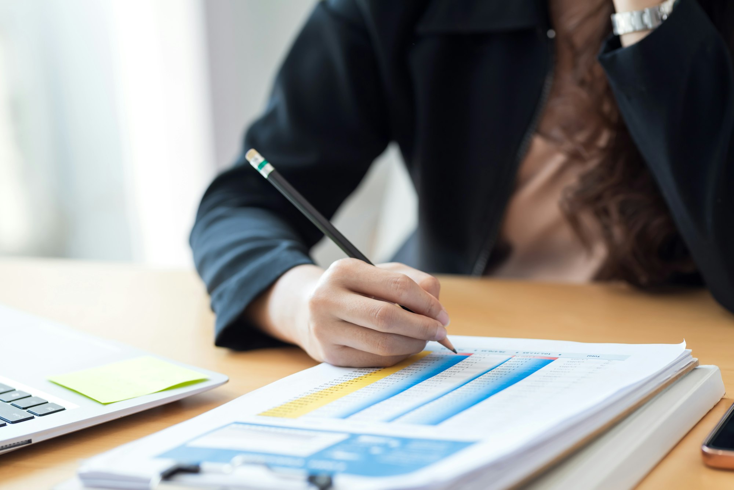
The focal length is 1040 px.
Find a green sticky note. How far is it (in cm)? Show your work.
Location: (127, 379)
Edges: (48, 379), (204, 375)
Apparent size = √((204 − 48)² + (379 − 375)²) = 156 px
Actual size ≈ 9.0 cm
Distance = focal length × actual size / apparent size = 1040 × 9.0 / 156 = 60.0 cm
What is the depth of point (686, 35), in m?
0.749
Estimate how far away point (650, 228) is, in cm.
86.5
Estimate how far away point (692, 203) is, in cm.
77.3
